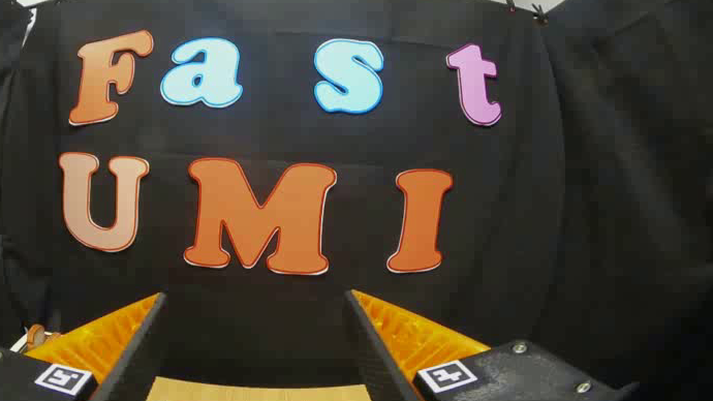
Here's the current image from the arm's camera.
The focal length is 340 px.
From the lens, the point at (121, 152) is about 73 cm away.
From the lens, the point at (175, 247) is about 76 cm away.
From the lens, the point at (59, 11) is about 64 cm away.
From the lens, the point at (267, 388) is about 82 cm away.
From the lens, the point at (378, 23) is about 85 cm away.
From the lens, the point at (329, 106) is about 82 cm away.
